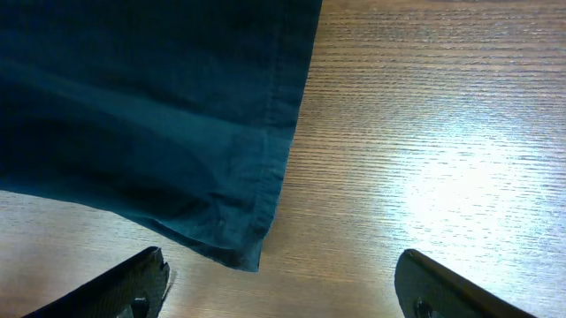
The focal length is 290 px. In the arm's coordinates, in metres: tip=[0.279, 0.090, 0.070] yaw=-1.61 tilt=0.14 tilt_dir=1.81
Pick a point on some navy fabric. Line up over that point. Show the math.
Navy fabric: at (152, 87)
Going straight down, the gripper lands at: (299, 156)
Offset right in the image ≈ -0.083 m
Offset up in the image ≈ 0.038 m
Image right, in the arm's axes = (cos(yaw), sin(yaw)) = (cos(-1.61), sin(-1.61)) = (-0.039, -0.999)
Image up, in the arm's axes = (-sin(yaw), cos(yaw)) = (0.999, -0.039)
Move = offset right × image right + offset up × image up = -0.083 × (-0.039, -0.999) + 0.038 × (0.999, -0.039) = (0.041, 0.081) m
Goal = tip + move = (0.279, 0.090) + (0.041, 0.081) = (0.320, 0.171) m
Distance to move = √(0.041² + 0.081²) = 0.091 m
Lined up to begin with (within 0.02 m)? 0.091 ≥ 0.02, so no
